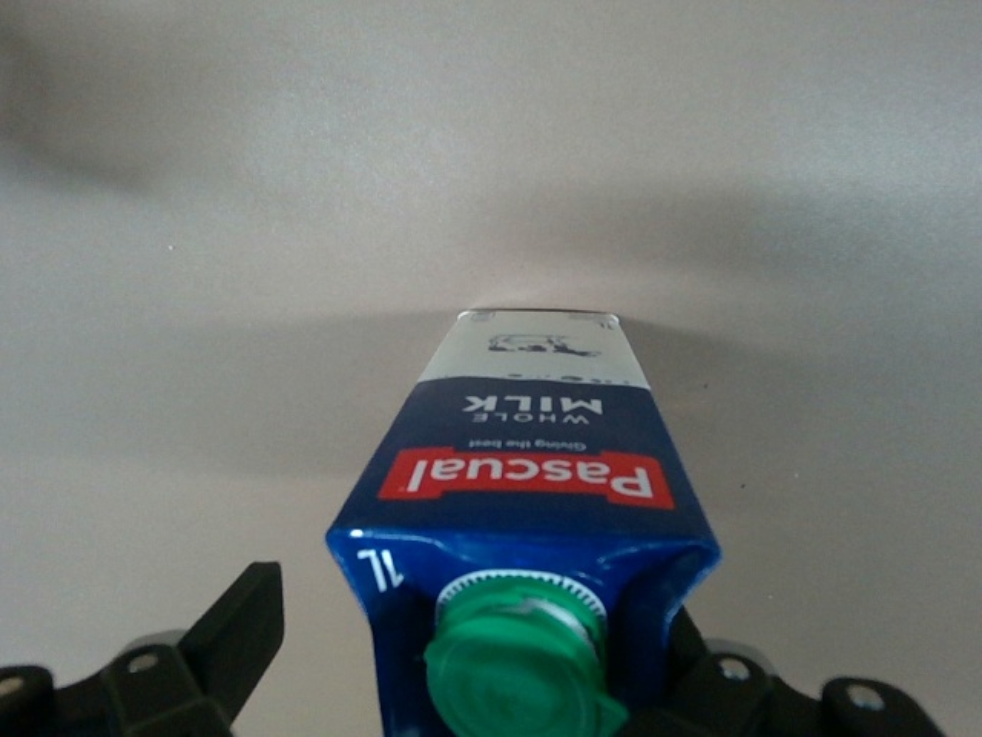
Looking at the image, is the green cap situated on the gripper's left or right?
Right
